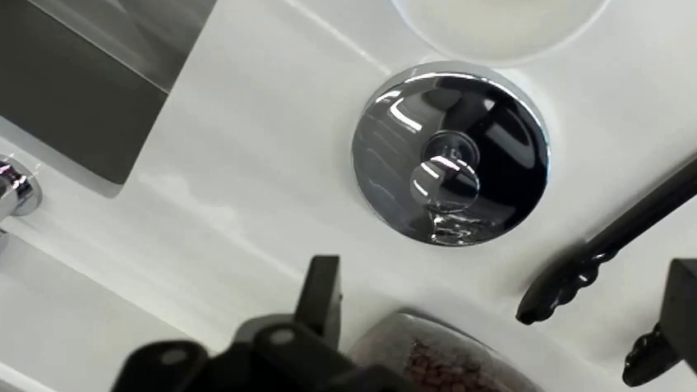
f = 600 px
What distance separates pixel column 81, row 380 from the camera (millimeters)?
I'd estimate 481 millimeters.
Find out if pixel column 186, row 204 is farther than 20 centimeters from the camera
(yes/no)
yes
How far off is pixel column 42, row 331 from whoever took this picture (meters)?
Looks like 0.491 meters.
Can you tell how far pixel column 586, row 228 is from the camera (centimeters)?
Estimated at 40.6 centimeters.
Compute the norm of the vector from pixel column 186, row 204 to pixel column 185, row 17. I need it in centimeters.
Somewhere around 17.9 centimeters.
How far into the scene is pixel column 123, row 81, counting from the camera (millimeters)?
That's 564 millimeters.
